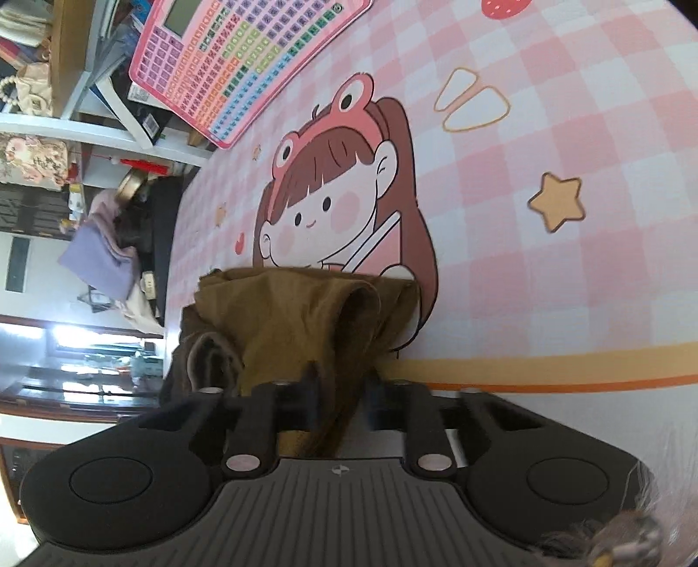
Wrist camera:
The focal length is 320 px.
How much further from the camera does the spot at [148, 197] appear to be than the spot at [179, 45]?

around 422 millimeters

How far apart, point to point, are the spot at [148, 197] and the spot at [292, 90]?

around 591 millimeters

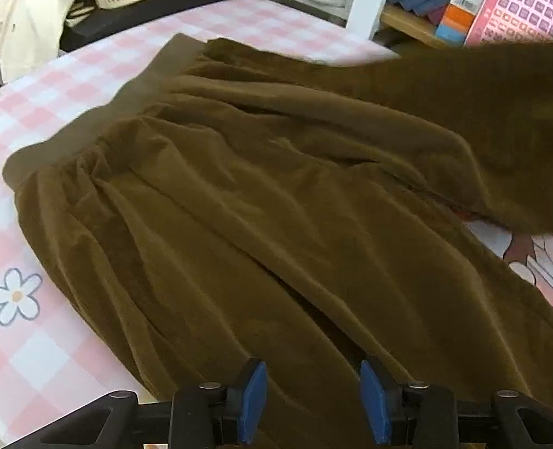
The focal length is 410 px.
How much further from the camera does the spot at [300, 134] appear to be than the spot at [324, 306]?

around 91 millimeters

How far apart, point to point, are the spot at [453, 439] and the spot at [324, 306]?

around 132 millimeters

